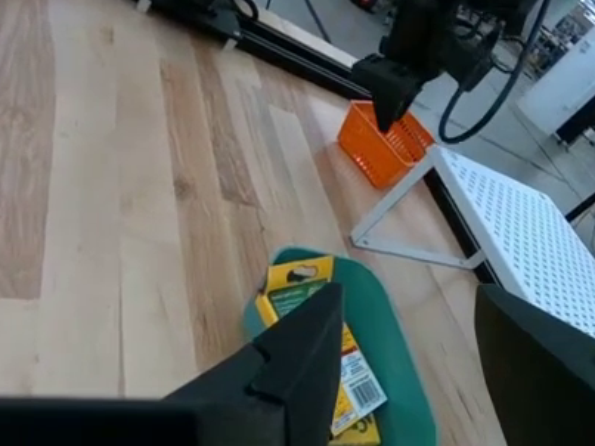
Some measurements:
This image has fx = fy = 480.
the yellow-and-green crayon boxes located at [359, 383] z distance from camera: 12.8 in.
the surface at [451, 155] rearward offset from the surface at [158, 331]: 4.5 in.
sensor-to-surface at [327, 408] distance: 3.4 in.
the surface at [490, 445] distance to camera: 16.3 in.
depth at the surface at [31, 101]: 15.3 in.
